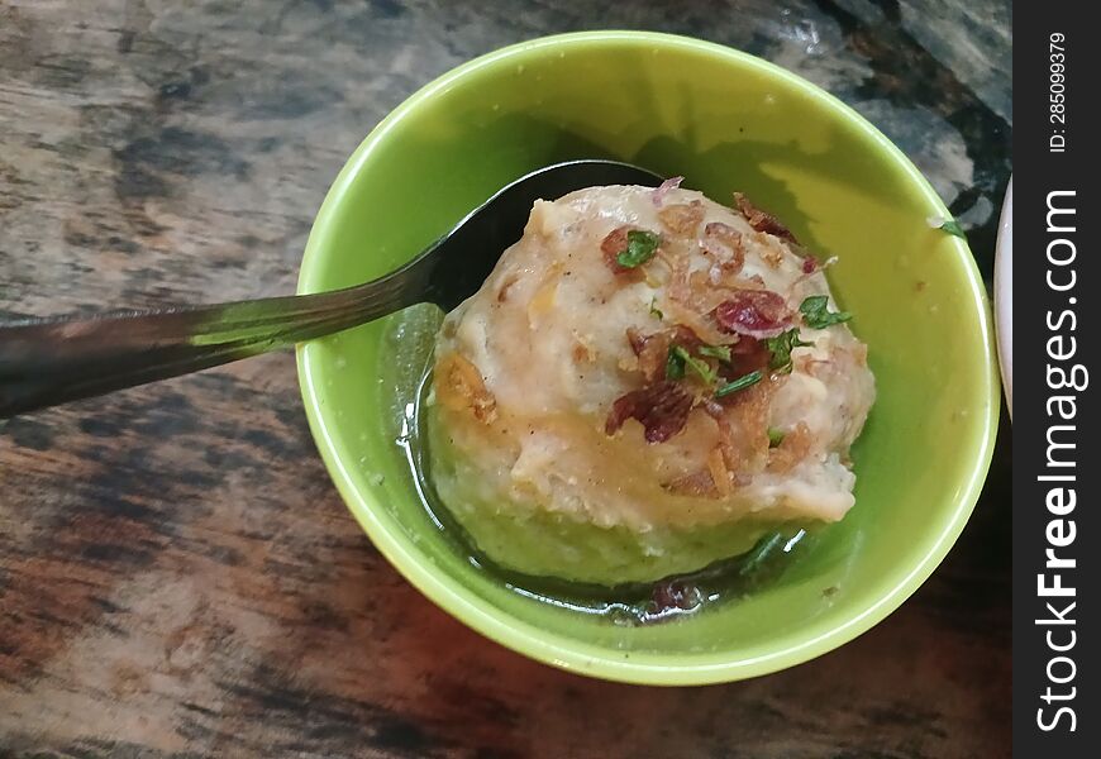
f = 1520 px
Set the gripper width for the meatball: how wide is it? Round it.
7 cm.
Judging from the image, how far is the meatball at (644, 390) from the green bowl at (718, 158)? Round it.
6 cm.
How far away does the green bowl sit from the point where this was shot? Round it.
27 cm.
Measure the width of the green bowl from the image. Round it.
12 cm.
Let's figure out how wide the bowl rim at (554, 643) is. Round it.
10 cm.
